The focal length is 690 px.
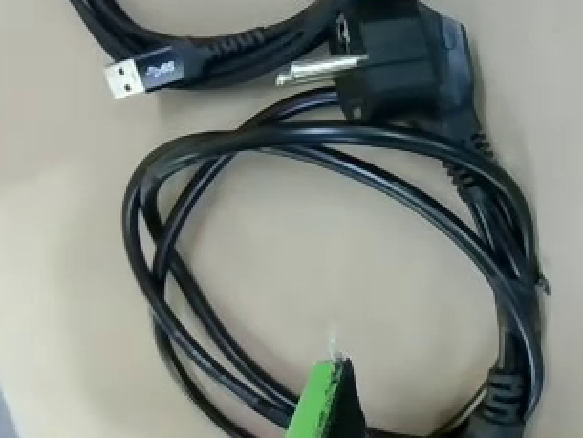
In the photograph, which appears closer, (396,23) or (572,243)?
(396,23)

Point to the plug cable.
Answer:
(400, 62)

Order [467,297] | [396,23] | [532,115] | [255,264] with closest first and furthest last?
1. [396,23]
2. [532,115]
3. [467,297]
4. [255,264]

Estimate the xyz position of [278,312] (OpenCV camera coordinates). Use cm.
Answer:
(-0.5, 3.6, 26.4)

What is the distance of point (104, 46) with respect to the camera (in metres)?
0.244

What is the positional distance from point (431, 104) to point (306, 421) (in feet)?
0.335

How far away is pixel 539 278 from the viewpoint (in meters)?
0.210

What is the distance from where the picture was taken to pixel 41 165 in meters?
0.297

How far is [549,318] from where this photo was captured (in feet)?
0.717

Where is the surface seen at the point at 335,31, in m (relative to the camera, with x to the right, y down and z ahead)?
(0.013, -0.056, 0.201)

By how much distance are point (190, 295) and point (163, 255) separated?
0.022 meters

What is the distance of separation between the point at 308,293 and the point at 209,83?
8.5cm

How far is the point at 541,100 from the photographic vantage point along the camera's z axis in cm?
19.8

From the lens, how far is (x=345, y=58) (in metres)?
0.180

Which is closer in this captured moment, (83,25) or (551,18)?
(551,18)

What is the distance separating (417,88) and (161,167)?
0.096 meters

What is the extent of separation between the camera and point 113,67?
226mm

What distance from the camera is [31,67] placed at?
0.925ft
